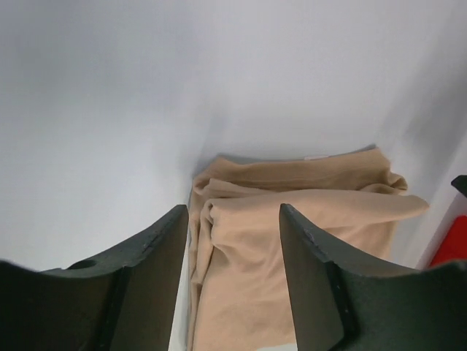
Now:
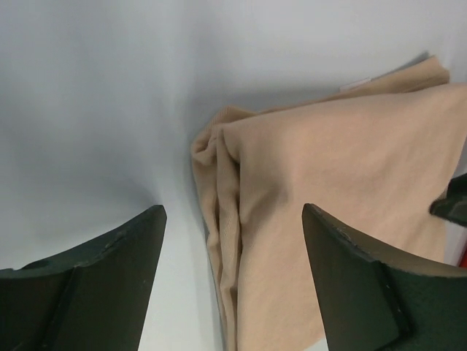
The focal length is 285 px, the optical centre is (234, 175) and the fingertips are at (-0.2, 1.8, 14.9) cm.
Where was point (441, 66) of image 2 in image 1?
[383, 156]
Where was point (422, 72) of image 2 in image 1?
[367, 158]
